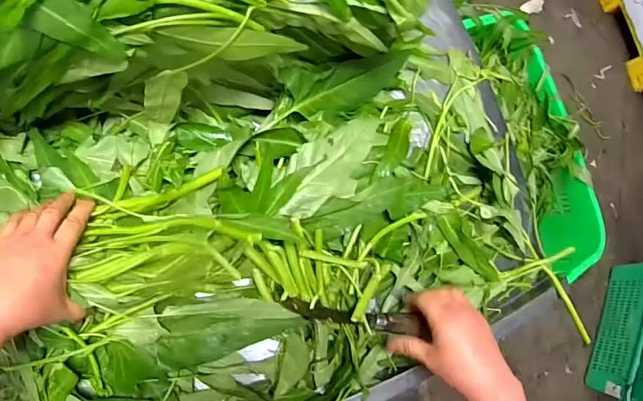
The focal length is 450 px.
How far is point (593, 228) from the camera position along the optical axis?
1259 millimetres

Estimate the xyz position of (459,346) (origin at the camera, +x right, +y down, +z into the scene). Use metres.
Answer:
(0.132, 0.131, 0.390)

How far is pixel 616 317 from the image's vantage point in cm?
144.0

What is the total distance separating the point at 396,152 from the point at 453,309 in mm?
170

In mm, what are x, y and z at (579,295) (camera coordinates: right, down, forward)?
(953, 323, 1422)

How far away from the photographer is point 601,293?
151.9 cm

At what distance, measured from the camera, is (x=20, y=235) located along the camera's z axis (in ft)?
1.043

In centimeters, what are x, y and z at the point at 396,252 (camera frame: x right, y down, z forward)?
(8.2, 5.5, 48.8)

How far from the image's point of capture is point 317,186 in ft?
1.420

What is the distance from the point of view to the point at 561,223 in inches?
54.74

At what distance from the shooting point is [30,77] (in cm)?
27.7

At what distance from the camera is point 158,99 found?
360 millimetres

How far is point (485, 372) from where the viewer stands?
0.372 meters
